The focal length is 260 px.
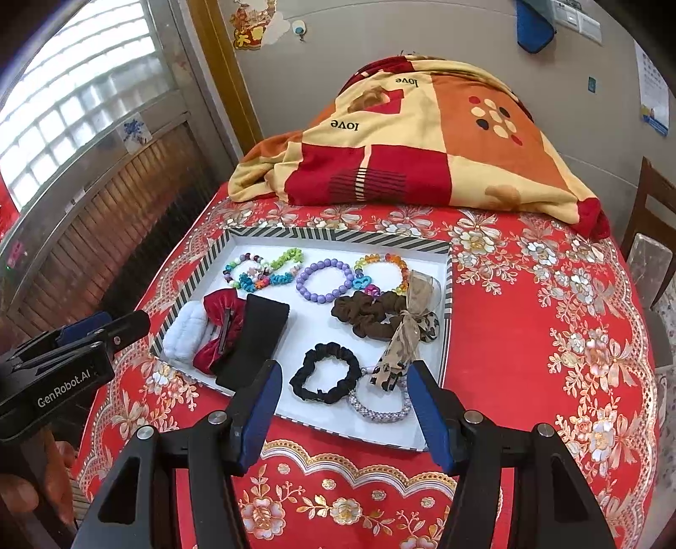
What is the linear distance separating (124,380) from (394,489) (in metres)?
0.40

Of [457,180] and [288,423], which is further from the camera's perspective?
[457,180]

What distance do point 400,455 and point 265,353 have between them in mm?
164

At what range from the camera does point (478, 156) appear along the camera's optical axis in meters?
0.34

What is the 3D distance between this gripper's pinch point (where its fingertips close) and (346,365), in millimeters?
130

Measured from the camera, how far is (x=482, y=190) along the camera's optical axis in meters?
0.33

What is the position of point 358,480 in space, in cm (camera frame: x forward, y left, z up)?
(19.0, -1.6, -16.0)

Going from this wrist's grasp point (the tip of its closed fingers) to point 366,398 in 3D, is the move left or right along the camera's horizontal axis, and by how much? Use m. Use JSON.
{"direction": "right", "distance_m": 0.023}

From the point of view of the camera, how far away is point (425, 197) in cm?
36.1

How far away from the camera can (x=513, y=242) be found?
31.3cm

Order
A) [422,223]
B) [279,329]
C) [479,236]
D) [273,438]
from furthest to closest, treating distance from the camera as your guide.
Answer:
1. [422,223]
2. [479,236]
3. [279,329]
4. [273,438]

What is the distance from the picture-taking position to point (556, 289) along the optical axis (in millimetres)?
257

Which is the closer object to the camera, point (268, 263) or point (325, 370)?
point (325, 370)

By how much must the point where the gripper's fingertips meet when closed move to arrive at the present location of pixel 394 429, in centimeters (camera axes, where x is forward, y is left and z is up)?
(8.1, -4.7, -8.0)

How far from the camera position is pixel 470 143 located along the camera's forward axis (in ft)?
1.15

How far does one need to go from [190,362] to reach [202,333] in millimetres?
38

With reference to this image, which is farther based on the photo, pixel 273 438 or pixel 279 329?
pixel 279 329

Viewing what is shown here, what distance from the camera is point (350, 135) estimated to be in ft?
1.35

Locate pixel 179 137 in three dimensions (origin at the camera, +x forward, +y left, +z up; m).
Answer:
(0.476, 0.411, 0.416)

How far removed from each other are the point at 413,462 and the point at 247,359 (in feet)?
0.60

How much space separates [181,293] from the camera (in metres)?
0.31

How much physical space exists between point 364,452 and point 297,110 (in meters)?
0.85

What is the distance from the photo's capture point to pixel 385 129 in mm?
395

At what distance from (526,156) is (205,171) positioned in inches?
30.61

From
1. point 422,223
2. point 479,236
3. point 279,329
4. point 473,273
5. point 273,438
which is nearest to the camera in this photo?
point 273,438

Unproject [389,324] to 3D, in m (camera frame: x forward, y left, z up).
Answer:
(0.253, -0.048, -0.025)

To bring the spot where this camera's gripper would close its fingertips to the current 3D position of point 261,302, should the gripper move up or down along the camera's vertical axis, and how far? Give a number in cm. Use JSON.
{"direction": "up", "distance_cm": 3.3}
